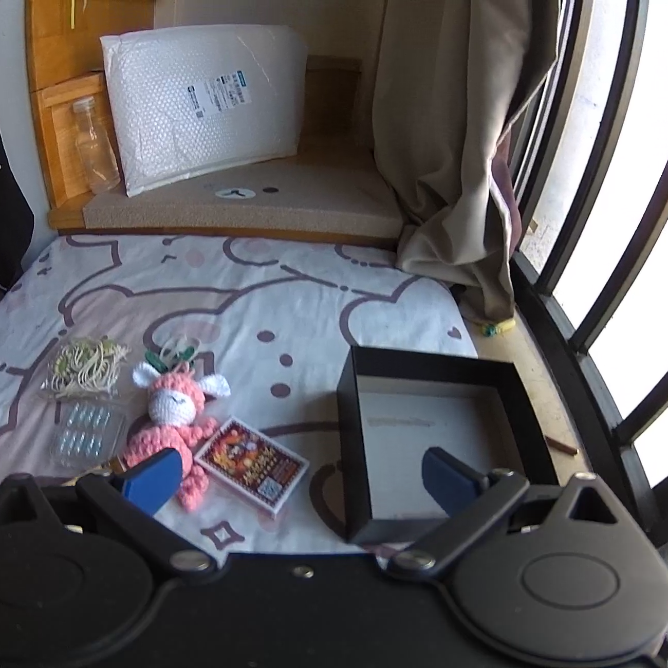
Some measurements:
[request] Suppose I mirror this picture across its vertical axis. Would the pink crochet doll then appear on the left or right?
[reply] right
[request] Were the photo reflected across its horizontal midline, where would the pink crochet doll end up, right or left?
[reply] left
